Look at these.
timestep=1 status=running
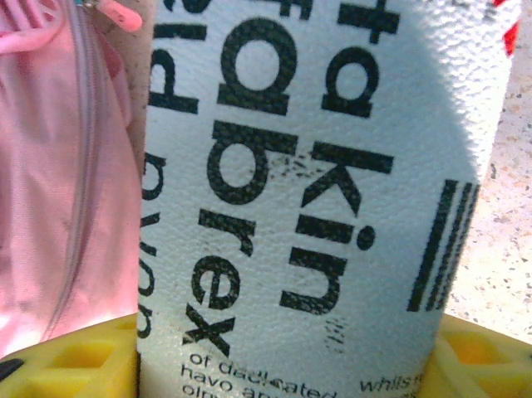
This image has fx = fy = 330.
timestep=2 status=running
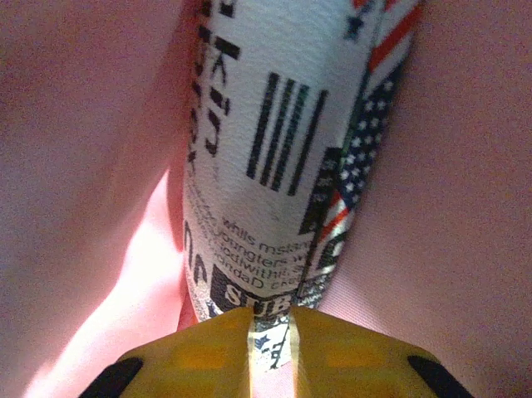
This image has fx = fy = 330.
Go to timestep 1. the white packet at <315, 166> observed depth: 5 cm
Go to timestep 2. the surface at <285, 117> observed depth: 7 cm
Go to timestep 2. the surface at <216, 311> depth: 10 cm
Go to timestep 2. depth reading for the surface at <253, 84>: 6 cm
